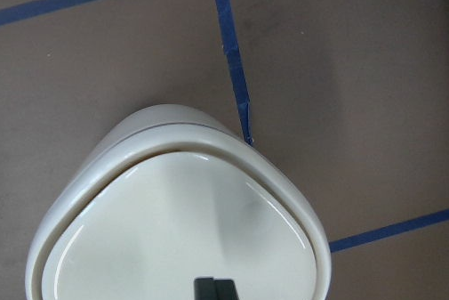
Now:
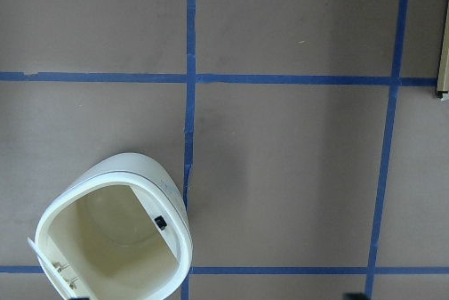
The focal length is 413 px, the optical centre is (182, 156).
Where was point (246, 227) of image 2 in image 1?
[353, 175]
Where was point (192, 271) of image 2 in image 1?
hidden
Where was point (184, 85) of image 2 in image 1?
out of view
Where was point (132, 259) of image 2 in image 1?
hidden
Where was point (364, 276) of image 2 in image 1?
out of view
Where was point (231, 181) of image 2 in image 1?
[315, 110]
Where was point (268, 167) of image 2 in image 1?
[366, 73]
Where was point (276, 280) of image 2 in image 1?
[411, 240]
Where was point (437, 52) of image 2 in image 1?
out of view
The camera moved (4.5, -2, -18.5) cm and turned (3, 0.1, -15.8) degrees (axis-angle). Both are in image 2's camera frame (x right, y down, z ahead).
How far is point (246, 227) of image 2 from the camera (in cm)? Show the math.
Match in image 1: (353, 175)
Lens distortion: small
With the camera's turn undone = (353, 175) rotated by (-3, -0.1, 15.8) degrees = (339, 243)
Disparity in x = 339 - 246 = 93 px
Pixels from centre = 339 - 182 = 157 px
Depth = (focal length · move right - pixels from centre · move ahead) / disparity = (413 · 4.5 - 157 · (-18.5)) / 93 = (1858.5 - (-2904.5)) / 93 = 4763 / 93 = 51.2 cm
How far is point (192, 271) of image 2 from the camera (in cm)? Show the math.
Match in image 1: hidden, so can't triangulate
Depth ≈ 52.4 cm
